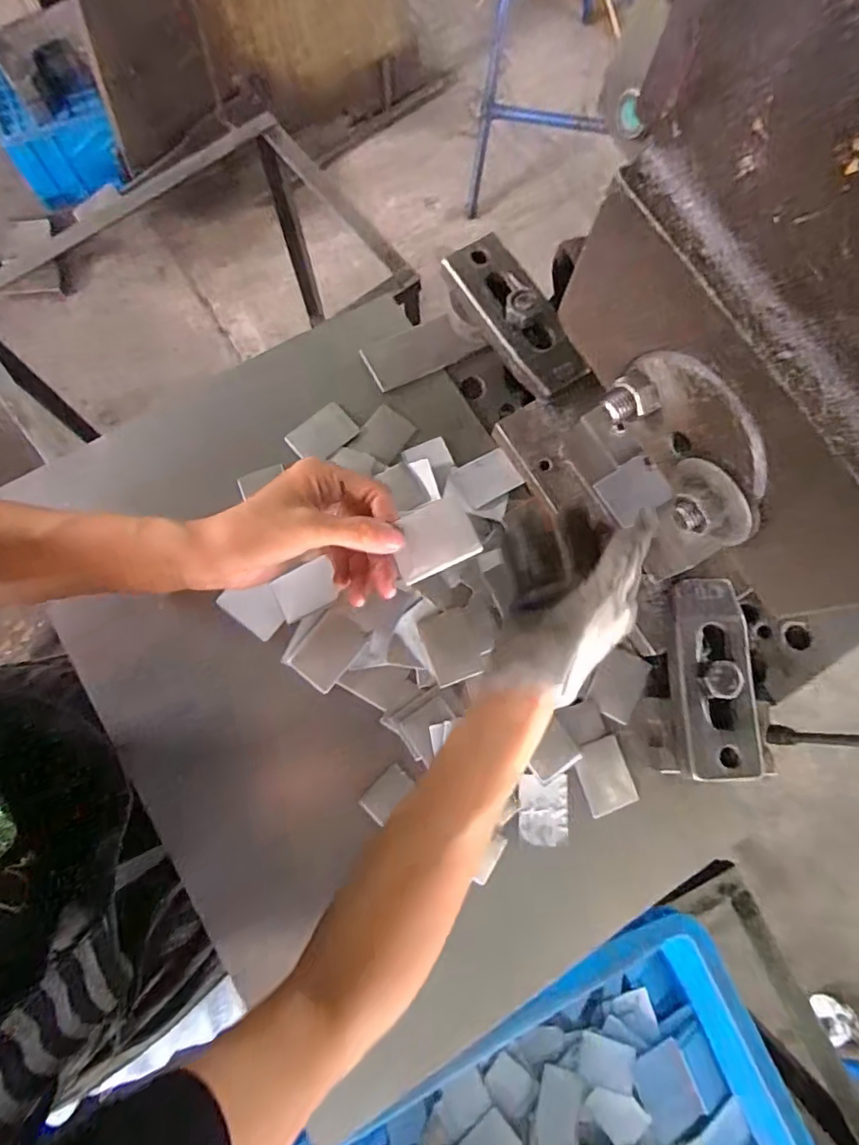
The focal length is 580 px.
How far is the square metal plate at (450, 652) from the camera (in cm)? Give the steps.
Opposite edges: (448, 609), (469, 680)
True span ≈ 5.2 cm
Span in the image = √((469 - 448)² + (680 - 609)²) = 74 px
Depth = focal length · true span / span in the image = 580 · 5.2 / 74 = 40.8 cm
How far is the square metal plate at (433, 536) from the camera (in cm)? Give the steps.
Opposite edges: (395, 560), (472, 524)
True span ≈ 4.8 cm
Span in the image = √((472 - 395)² + (560 - 524)²) = 85 px
Depth = focal length · true span / span in the image = 580 · 4.8 / 85 = 32.8 cm
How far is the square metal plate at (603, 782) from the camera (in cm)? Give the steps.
Opposite edges: (590, 742), (617, 811)
True span ≈ 5.1 cm
Span in the image = √((617 - 590)² + (811 - 742)²) = 74 px
Depth = focal length · true span / span in the image = 580 · 5.1 / 74 = 40.0 cm
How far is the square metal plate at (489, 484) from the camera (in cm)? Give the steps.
Opposite edges: (446, 492), (506, 456)
True span ≈ 5.3 cm
Span in the image = √((506 - 446)² + (492 - 456)²) = 70 px
Depth = focal length · true span / span in the image = 580 · 5.3 / 70 = 43.9 cm
